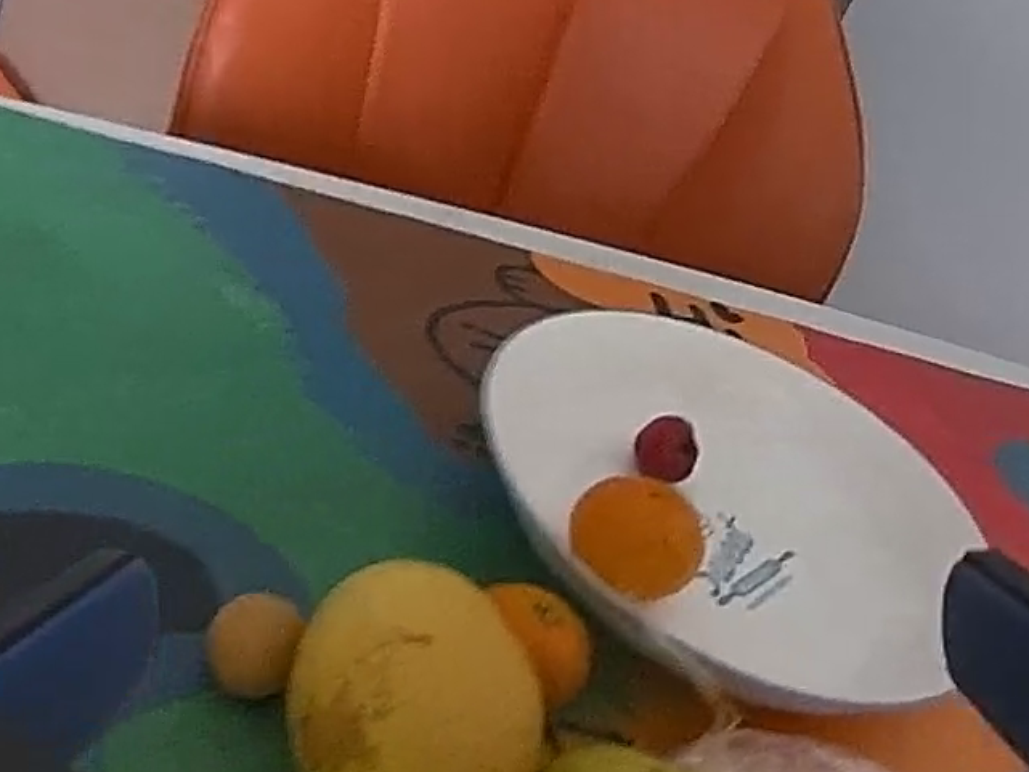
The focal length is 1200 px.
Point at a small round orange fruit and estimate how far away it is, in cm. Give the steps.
Location: (634, 528)
Endpoints: (588, 489), (690, 578)
Size in the image = sqrt((690 - 588)^2 + (578 - 489)^2) = 135 px
Real size: about 4.2 cm
Depth = focal length * real size / size in the image = 1200 * 4.2 / 135 = 37.3 cm
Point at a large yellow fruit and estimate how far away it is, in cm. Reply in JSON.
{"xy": [411, 703], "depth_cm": 24.8}
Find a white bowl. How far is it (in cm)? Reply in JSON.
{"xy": [830, 528], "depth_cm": 45.1}
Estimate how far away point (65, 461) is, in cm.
33.8
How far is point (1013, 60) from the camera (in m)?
1.603
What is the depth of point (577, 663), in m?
0.315
